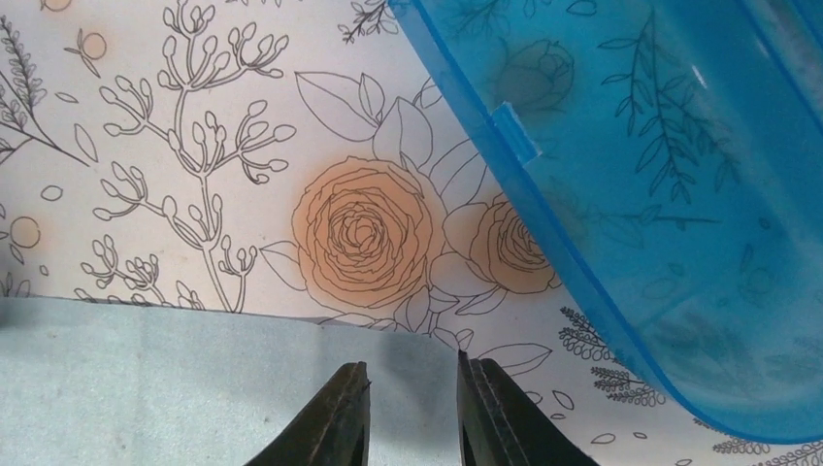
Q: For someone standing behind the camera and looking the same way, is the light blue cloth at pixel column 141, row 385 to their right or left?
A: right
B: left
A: B: left
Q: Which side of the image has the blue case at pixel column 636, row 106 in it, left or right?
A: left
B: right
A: B: right
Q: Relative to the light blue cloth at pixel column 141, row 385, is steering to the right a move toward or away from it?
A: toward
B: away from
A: B: away from
